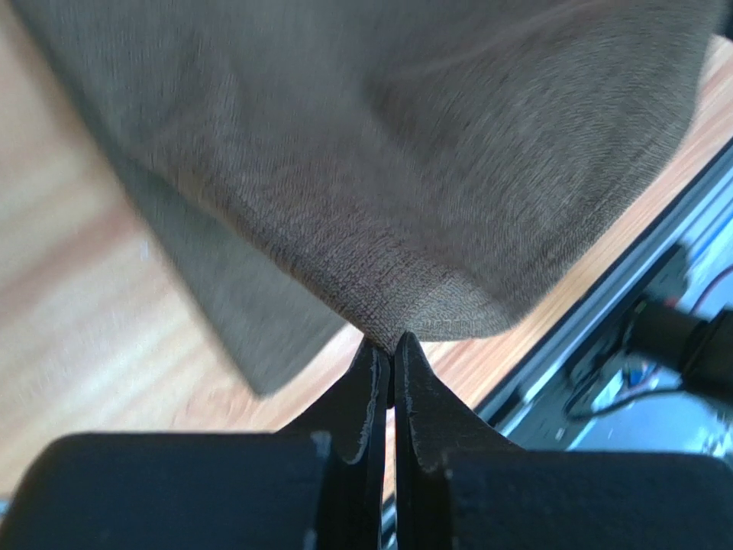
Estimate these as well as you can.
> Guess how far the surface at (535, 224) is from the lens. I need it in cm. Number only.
17.3
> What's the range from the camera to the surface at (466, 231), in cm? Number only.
17.0
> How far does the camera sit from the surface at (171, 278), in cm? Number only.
23.0
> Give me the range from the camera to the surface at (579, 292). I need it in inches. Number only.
16.8
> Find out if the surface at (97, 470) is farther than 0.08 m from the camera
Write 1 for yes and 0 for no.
0
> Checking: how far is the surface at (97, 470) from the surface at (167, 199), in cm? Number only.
20.4
